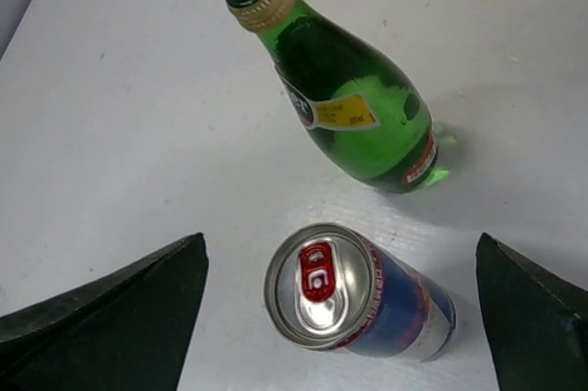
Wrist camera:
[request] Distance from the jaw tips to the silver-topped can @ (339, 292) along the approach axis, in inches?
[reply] 0.5
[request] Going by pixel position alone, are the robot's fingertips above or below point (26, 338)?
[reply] above
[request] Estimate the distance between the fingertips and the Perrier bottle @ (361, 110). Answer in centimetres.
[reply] 12.3
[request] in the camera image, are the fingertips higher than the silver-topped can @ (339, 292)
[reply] yes
